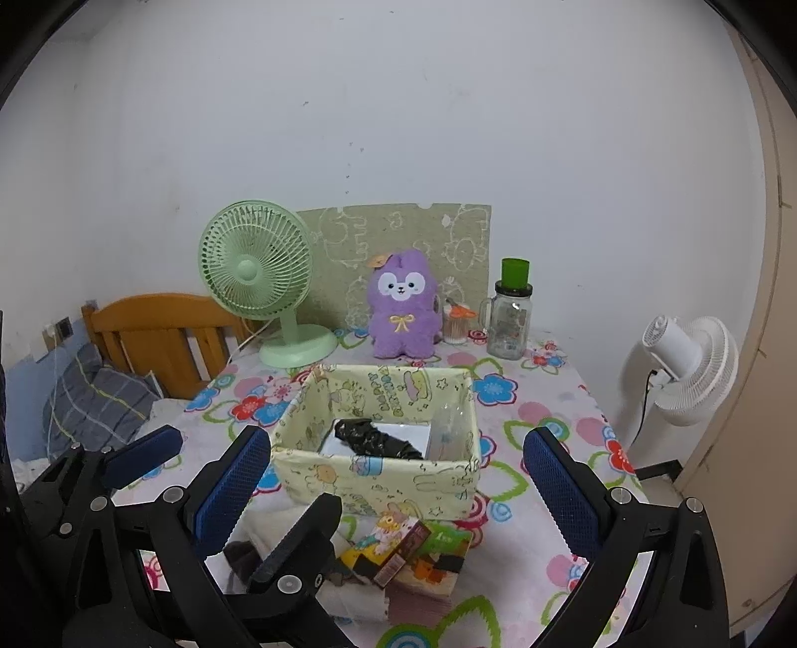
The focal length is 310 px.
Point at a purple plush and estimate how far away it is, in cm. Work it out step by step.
Location: (404, 307)
Edge pixels: (368, 305), (435, 303)
Apparent size = √((435 - 368)² + (305 - 303)²) = 67 px
Real size ≈ 13.1 cm
Distance from the camera = focal length · real size / apparent size = 310 · 13.1 / 67 = 60.6 cm
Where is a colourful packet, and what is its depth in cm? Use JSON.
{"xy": [414, 549], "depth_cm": 22.1}
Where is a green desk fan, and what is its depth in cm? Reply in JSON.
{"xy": [259, 264], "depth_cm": 44.5}
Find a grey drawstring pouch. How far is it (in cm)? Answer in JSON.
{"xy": [277, 525], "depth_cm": 24.2}
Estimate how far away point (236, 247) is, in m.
0.434
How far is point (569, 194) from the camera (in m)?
0.538
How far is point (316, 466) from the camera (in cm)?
25.1
